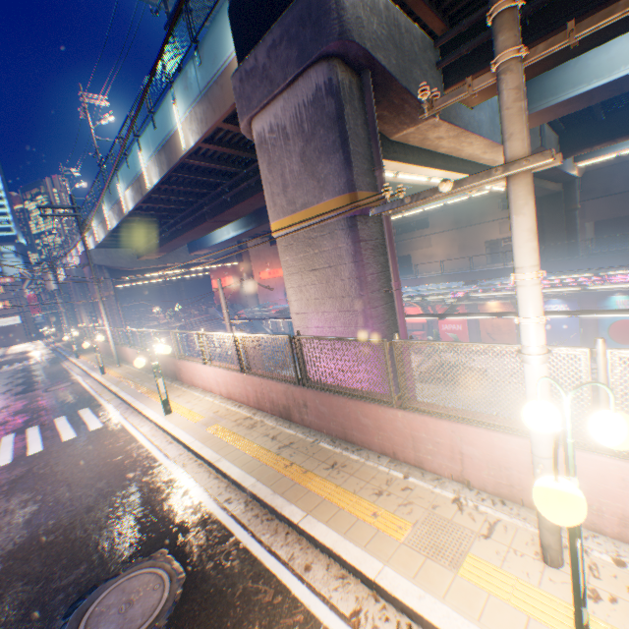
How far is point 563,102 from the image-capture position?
11305 mm

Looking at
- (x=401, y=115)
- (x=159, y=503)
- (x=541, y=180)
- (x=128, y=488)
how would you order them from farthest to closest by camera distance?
(x=541, y=180), (x=401, y=115), (x=128, y=488), (x=159, y=503)

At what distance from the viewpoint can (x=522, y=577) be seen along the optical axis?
333cm

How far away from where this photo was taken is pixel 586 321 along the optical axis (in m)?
21.4

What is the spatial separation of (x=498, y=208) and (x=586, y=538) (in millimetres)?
46947

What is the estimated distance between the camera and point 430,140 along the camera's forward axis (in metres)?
10.2

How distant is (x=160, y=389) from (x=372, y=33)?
10604mm

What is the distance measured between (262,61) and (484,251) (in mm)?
43947

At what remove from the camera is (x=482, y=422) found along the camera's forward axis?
169 inches

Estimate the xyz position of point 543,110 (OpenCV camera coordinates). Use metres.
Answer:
(8.50, -7.58, 11.70)

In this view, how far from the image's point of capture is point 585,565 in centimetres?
334

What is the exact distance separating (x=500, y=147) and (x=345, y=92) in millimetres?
9064

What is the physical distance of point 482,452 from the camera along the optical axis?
14.4ft

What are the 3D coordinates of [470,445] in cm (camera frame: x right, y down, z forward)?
(223, 188, 450)

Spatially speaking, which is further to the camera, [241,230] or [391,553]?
[241,230]

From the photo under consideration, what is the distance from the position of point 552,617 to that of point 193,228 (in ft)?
77.2

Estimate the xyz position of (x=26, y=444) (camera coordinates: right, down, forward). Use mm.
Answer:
(-9193, 4150, 10023)

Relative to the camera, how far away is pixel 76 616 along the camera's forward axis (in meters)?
4.03

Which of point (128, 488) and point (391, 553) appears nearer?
point (391, 553)

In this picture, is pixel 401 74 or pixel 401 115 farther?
pixel 401 115

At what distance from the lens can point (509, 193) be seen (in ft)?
9.55

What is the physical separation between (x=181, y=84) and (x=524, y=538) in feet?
53.5

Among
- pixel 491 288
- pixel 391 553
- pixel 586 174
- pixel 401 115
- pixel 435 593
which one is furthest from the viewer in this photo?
pixel 586 174
